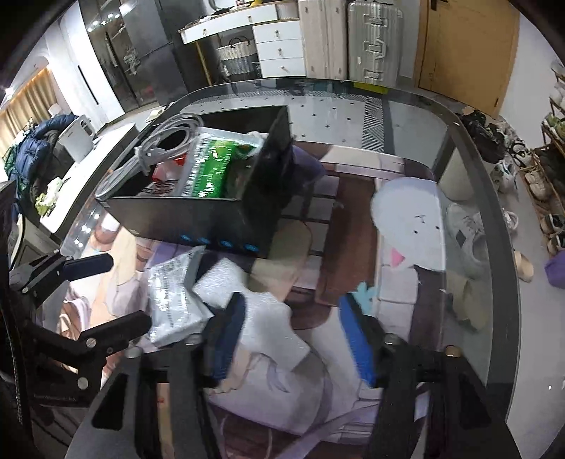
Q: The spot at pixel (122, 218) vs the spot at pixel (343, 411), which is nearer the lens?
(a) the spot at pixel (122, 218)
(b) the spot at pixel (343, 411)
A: b
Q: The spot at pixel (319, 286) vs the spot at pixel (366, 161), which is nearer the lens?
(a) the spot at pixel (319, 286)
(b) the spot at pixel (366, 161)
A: a
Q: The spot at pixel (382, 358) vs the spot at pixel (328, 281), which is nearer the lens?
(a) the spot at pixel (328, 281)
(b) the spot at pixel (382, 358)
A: b
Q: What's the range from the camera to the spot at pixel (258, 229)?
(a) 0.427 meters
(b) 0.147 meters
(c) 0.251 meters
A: b
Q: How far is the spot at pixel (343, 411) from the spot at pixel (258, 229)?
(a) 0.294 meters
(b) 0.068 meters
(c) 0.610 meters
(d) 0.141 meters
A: d
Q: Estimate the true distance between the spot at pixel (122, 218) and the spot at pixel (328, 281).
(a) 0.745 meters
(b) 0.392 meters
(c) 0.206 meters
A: c
